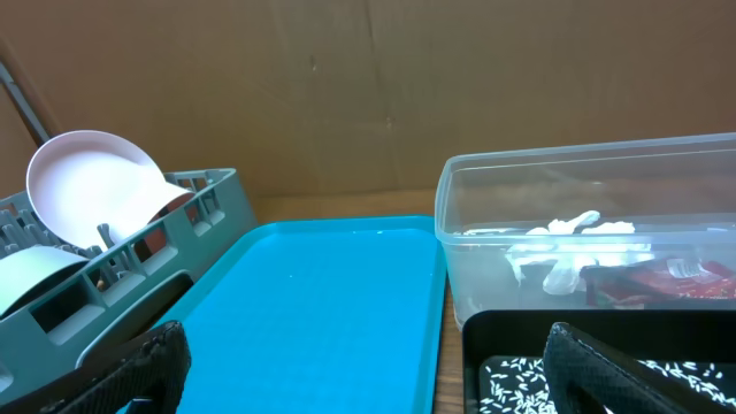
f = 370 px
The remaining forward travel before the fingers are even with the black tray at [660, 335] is 5in.
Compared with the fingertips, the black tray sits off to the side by 8in right.
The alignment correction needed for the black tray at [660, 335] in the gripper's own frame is 8in right and 5in down.
